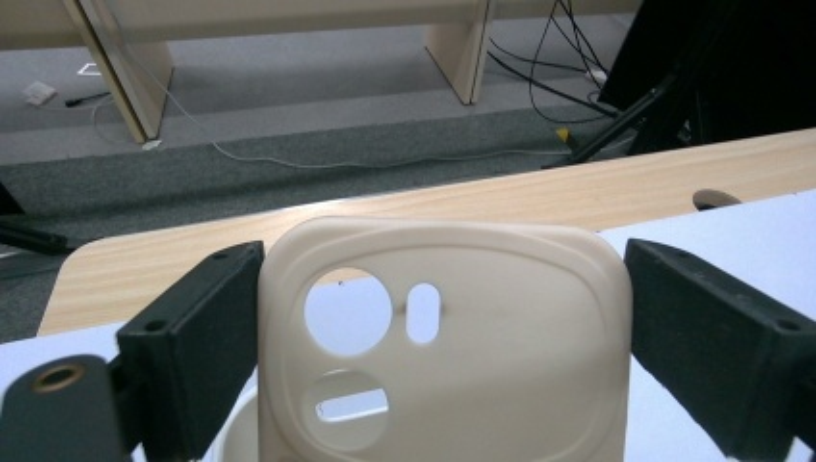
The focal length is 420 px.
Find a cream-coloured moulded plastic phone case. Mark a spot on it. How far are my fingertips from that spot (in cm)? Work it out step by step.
Where the fingertips would meet: at (442, 259), depth ≈ 11.4 cm
Cream-coloured moulded plastic phone case: at (509, 391), depth ≈ 8.9 cm
Ahead = object depth − fingertip depth = 8.9 − 11.4 = -2.5 cm
Right of the fingertips ≈ 1.2 cm
Down from the fingertips ≈ 2.7 cm
Total distance = √(ahead² + right² + down²) = √((-2.5)² + 1.2² + 2.7²) = 3.9 cm
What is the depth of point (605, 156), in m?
1.44
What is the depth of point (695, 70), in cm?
114.5
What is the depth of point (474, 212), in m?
0.37
